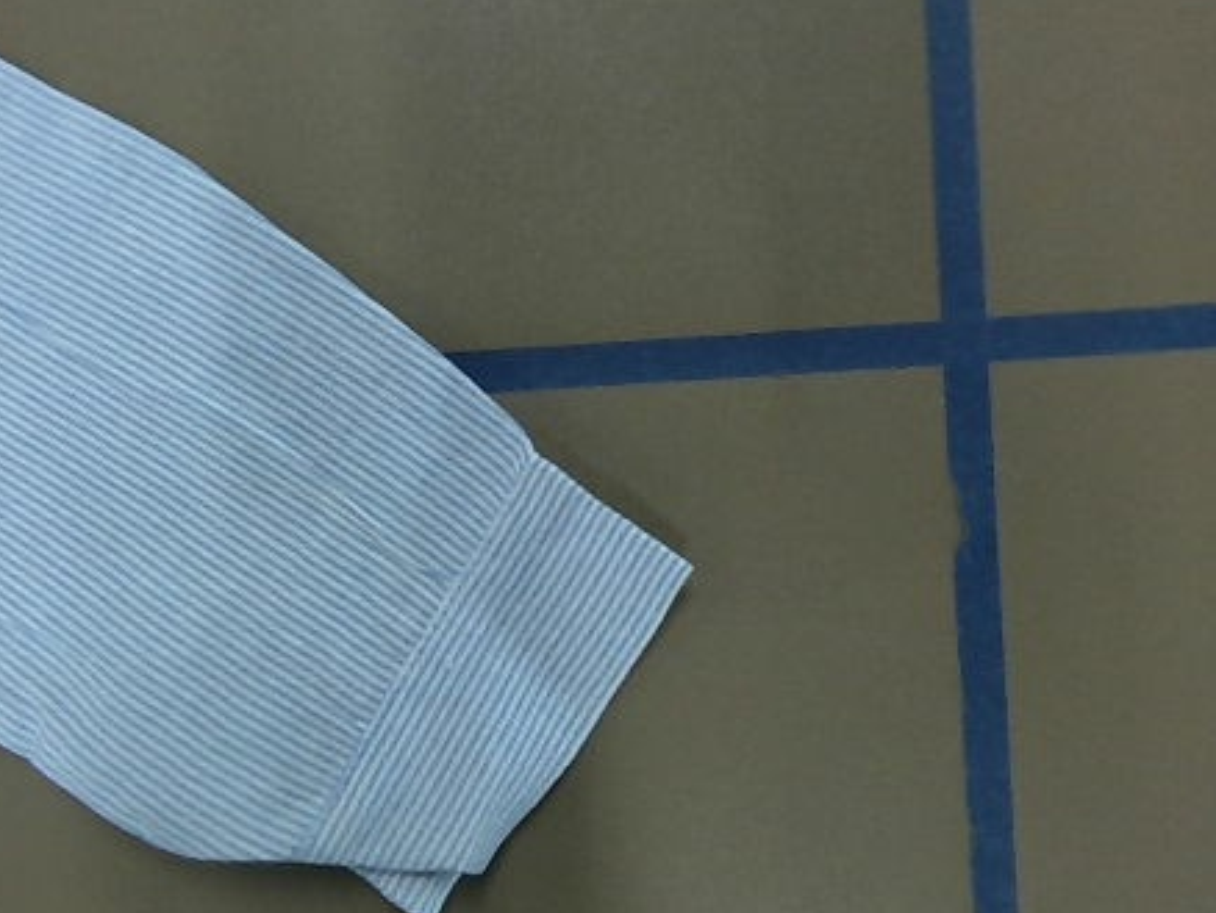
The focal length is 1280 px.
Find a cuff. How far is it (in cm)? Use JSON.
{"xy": [564, 592], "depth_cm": 27.7}
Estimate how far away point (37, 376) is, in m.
0.29
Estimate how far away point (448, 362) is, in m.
0.28
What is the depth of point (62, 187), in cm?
29.5
